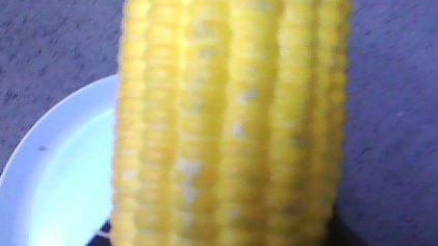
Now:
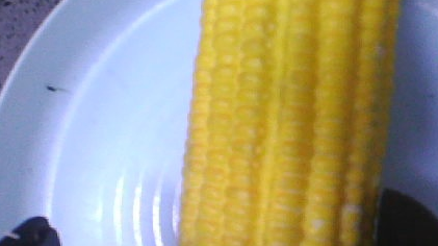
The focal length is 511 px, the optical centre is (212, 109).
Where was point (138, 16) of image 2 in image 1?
[98, 116]
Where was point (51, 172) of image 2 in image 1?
[35, 200]
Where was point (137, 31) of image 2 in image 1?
[96, 124]
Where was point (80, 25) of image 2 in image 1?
[65, 118]
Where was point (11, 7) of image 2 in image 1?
[17, 100]
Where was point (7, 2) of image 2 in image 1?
[14, 96]
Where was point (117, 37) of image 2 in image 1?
[84, 126]
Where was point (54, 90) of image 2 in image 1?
[43, 153]
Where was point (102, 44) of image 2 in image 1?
[75, 129]
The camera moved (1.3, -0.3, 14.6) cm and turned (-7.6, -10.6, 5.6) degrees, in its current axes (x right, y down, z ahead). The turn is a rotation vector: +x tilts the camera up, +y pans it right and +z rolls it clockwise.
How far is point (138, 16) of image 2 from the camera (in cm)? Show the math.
In image 1: (98, 116)
Lens distortion: small
Corrected for the turn = (98, 116) rotated by (7.6, 10.6, -5.6) degrees = (192, 55)
Parallax in x = 192 − 138 = 54 px
Pixels from centre = 192 − 212 = -20 px
Depth = (focal length × move right − pixels from centre × move ahead) ÷ parallax = (511 × 1.3 − (-20) × 14.6) ÷ 54 = (664.3 − (-292)) ÷ 54 = 956.3 ÷ 54 = 17.7 cm
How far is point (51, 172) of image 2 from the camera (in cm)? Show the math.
In image 1: (35, 200)
Lens distortion: small
Corrected for the turn = (35, 200) rotated by (7.6, 10.6, -5.6) degrees = (143, 140)
Parallax in x = 143 − 51 = 92 px
Pixels from centre = 143 − 212 = -69 px
Depth = (focal length × move right − pixels from centre × move ahead) ÷ parallax = (511 × 1.3 − (-69) × 14.6) ÷ 92 = (664.3 − (-1007.4)) ÷ 92 = 1671.7 ÷ 92 = 18.2 cm
